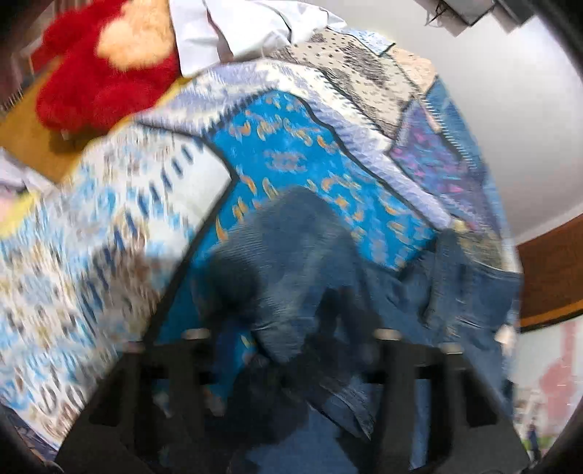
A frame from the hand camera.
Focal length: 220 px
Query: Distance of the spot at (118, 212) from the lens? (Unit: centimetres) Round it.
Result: 9 centimetres
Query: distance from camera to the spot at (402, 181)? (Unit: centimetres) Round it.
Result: 24 centimetres
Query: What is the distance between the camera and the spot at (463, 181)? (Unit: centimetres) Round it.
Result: 33 centimetres
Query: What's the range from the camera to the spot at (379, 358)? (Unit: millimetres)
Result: 65 millimetres
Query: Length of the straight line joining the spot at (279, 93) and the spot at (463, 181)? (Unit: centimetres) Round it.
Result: 38 centimetres
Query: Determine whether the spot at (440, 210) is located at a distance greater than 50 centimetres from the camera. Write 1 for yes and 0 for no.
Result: 0
